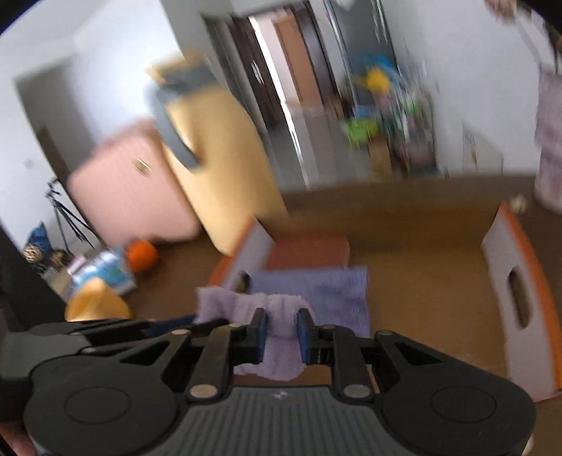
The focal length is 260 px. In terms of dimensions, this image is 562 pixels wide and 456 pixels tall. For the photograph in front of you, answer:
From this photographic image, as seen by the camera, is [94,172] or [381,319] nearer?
[381,319]

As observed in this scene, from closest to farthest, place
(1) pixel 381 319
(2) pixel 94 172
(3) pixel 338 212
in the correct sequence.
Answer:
(1) pixel 381 319
(3) pixel 338 212
(2) pixel 94 172

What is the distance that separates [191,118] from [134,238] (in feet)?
1.113

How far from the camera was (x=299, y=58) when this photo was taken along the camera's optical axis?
3.509 metres

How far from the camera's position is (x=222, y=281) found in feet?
0.906

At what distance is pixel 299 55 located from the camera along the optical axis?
348.0cm

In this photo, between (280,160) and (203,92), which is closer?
(203,92)

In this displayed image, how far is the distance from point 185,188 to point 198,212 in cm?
4.5

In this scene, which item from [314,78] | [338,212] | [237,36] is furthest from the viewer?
[314,78]

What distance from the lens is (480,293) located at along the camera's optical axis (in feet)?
0.759

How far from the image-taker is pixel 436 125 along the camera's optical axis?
1411 millimetres

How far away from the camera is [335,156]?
8.037ft

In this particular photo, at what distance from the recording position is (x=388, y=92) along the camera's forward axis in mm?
1716

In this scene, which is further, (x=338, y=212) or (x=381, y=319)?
(x=338, y=212)

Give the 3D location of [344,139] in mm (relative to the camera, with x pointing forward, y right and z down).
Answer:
(2709, 708, -1297)

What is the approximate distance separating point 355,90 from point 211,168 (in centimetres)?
269.1

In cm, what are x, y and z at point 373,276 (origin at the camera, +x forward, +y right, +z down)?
(30.1, 11.0, 2.8)

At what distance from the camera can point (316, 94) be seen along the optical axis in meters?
3.901

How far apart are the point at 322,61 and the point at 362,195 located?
13.779 feet

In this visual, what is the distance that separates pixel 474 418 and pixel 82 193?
2.070 feet

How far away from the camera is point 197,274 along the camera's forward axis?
0.415m

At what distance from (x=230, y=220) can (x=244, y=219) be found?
2.1 centimetres

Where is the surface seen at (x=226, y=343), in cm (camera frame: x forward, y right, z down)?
(8.4, -1.9, 3.0)
